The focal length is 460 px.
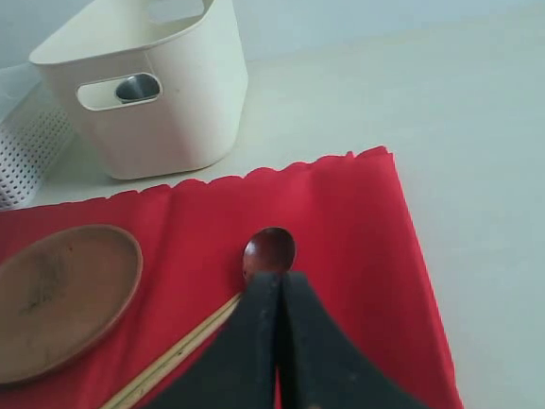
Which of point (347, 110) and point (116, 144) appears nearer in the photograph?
point (116, 144)

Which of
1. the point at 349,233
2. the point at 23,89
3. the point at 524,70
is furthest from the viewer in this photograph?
the point at 23,89

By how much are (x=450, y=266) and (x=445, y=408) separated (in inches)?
4.01

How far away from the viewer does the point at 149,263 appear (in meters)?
0.390

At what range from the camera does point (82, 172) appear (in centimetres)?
54.2

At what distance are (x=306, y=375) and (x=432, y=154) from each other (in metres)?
0.382

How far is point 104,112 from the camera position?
0.440 m

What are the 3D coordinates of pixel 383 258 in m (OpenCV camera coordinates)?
(0.078, 0.038, 0.332)

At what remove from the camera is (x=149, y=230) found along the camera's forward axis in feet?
1.385

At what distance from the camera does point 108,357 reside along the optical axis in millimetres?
327

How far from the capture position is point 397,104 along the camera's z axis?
1.640 feet

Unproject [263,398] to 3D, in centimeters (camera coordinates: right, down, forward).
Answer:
(-0.1, 2.7, 6.8)

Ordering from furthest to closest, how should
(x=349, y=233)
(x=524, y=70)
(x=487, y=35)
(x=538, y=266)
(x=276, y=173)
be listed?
(x=487, y=35) > (x=524, y=70) > (x=276, y=173) > (x=349, y=233) > (x=538, y=266)

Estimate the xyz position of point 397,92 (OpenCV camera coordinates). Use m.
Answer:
(0.141, -0.127, 0.521)

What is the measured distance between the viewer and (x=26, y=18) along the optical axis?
0.671m

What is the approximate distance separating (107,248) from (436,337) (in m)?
0.271

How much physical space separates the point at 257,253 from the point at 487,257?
0.536 ft

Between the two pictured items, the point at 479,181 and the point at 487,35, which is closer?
the point at 479,181

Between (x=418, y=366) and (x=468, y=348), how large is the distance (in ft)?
0.115

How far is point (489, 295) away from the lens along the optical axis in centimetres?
30.2

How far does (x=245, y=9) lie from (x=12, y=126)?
1.095 ft

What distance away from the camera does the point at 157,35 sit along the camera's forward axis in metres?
0.622

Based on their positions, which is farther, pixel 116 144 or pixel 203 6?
pixel 203 6
